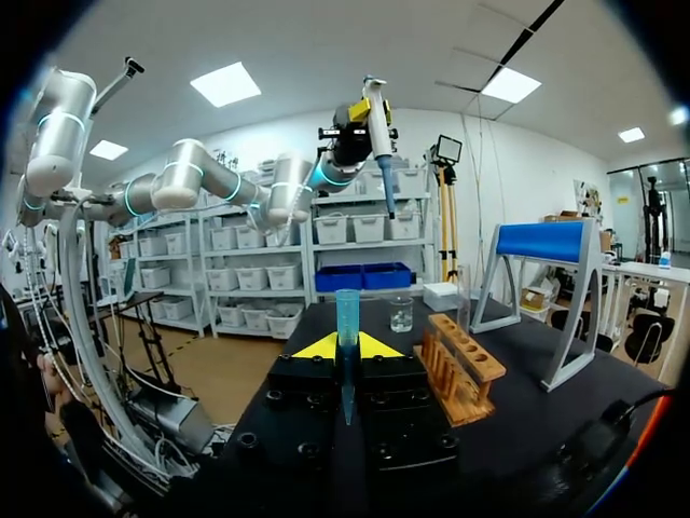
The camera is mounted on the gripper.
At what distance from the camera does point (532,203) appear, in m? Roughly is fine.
About 2.47 m.
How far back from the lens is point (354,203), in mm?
About 2324 mm.
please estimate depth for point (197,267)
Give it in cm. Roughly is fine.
About 248 cm.
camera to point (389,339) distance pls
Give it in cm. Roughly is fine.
About 53 cm.
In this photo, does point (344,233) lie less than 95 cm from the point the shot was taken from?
Nope.
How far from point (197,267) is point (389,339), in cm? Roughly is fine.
About 284 cm.
